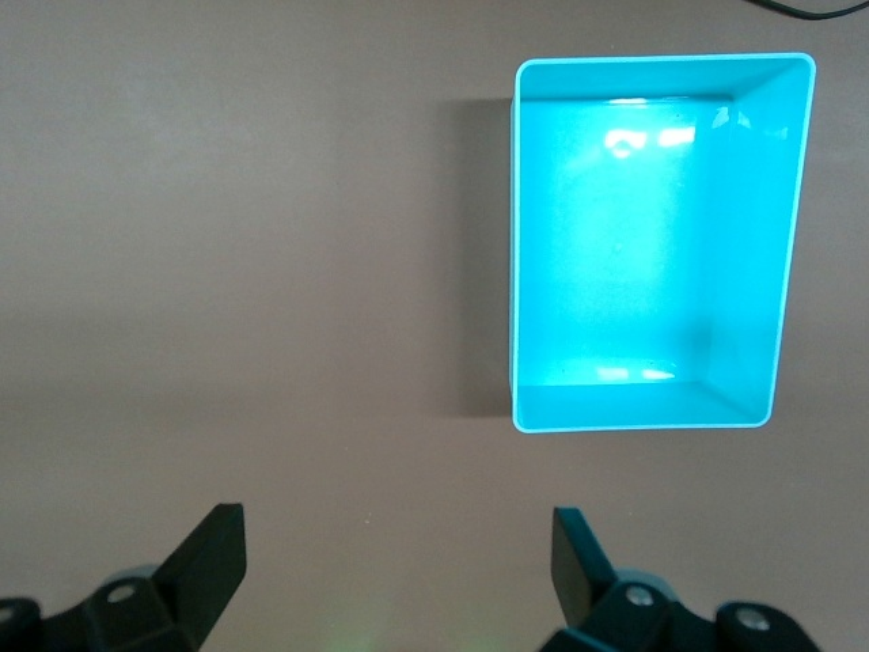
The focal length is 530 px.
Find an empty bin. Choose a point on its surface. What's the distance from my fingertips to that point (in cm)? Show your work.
Where the fingertips would meet: pixel (403, 519), depth ~ 16.4 cm
Empty bin: pixel (649, 402), depth ~ 53.5 cm
Ahead = object depth - fingertip depth = 53.5 - 16.4 = 37.1 cm
Right of the fingertips ~ 22.7 cm
Down from the fingertips ~ 1.7 cm
Distance = sqrt(ahead**2 + right**2 + down**2) = sqrt(37.1**2 + 22.7**2 + 1.7**2) = 43.5 cm
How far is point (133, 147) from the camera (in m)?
0.526
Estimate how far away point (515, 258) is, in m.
0.480
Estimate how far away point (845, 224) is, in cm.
54.5
